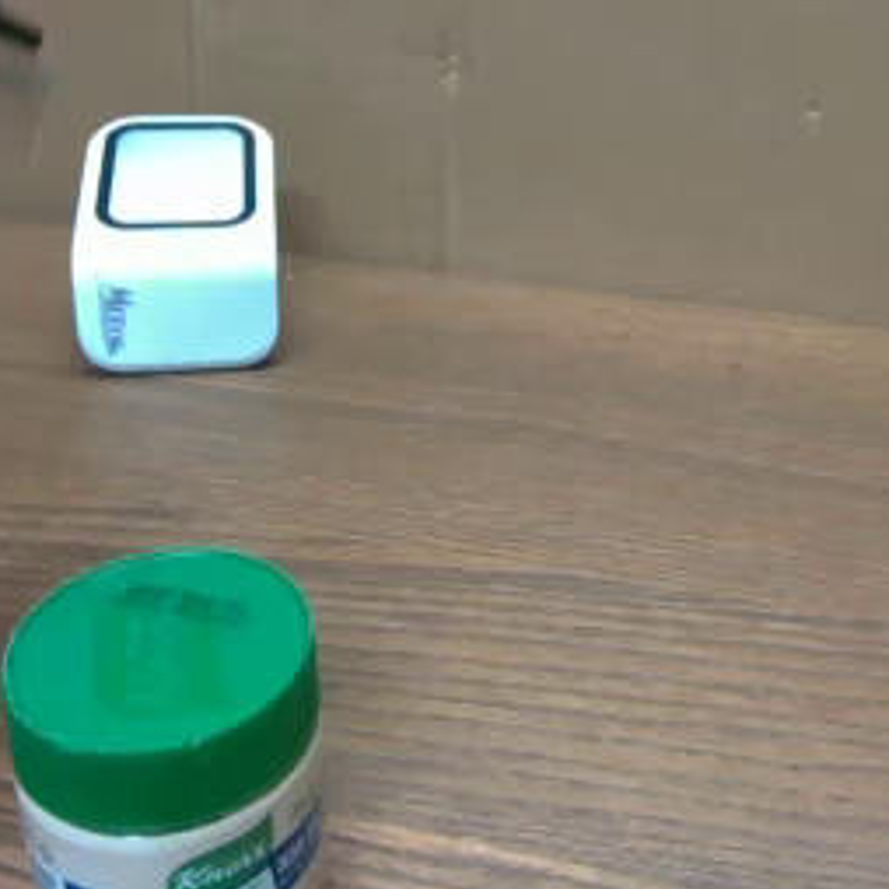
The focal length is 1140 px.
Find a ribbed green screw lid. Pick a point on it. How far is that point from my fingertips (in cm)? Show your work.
Where the fingertips would meet: at (561, 734), depth ≈ 9.5 cm
Ribbed green screw lid: at (166, 649), depth ≈ 24.7 cm
Ahead = object depth - fingertip depth = 24.7 - 9.5 = 15.2 cm
Right of the fingertips ≈ -8.6 cm
Down from the fingertips ≈ 3.8 cm
Total distance = √(ahead² + right² + down²) = √(15.2² + (-8.6)² + 3.8²) = 17.9 cm
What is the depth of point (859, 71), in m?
0.574
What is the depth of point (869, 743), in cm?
34.7
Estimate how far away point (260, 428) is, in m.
0.492
